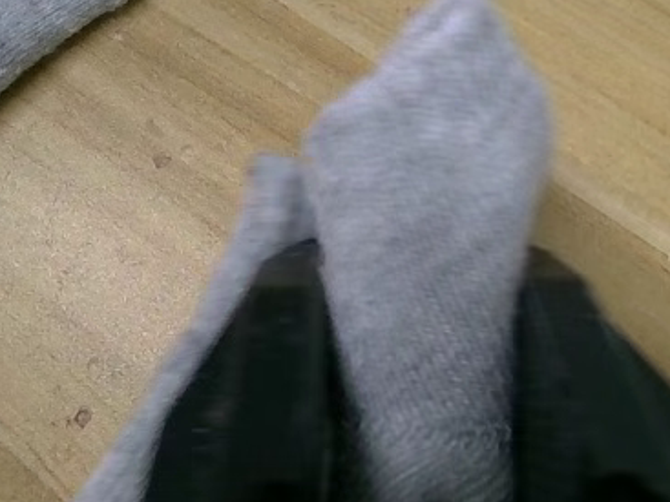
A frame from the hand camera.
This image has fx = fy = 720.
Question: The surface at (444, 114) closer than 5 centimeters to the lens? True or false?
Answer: false

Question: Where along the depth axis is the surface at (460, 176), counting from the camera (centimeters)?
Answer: 8.0

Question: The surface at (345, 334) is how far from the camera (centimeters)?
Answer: 7.5

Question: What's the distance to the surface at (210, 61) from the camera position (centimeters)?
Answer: 13.6

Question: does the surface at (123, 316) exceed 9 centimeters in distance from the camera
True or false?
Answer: true

